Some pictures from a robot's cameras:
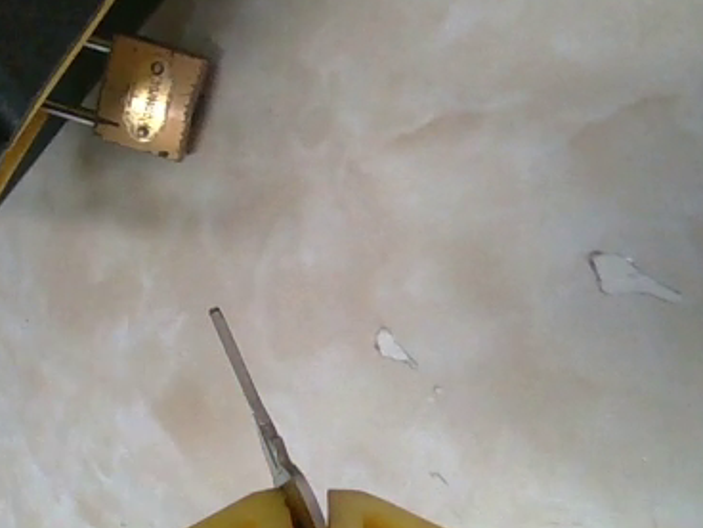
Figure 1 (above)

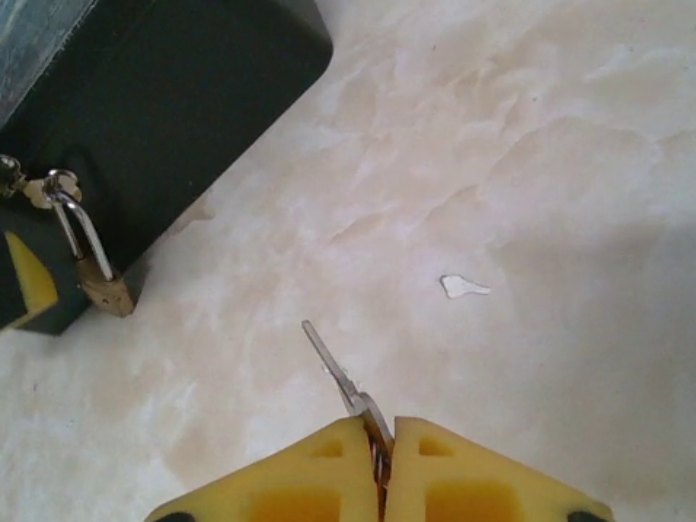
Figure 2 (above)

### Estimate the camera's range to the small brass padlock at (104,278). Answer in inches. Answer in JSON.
{"result_in": 10.6}

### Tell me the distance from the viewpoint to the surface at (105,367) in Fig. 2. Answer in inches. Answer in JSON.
{"result_in": 11.5}

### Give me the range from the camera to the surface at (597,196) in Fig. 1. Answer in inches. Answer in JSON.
{"result_in": 5.3}

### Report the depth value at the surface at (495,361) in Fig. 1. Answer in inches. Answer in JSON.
{"result_in": 5.8}

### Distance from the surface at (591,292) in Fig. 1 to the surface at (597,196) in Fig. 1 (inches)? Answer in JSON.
{"result_in": 0.7}

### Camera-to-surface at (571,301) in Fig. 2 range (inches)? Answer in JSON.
{"result_in": 5.6}

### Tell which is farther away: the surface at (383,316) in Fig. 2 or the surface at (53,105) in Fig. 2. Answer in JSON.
{"result": "surface at (53,105) in Fig. 2"}

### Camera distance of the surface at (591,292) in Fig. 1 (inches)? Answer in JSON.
{"result_in": 5.3}

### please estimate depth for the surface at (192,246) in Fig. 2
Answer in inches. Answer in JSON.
{"result_in": 10.5}

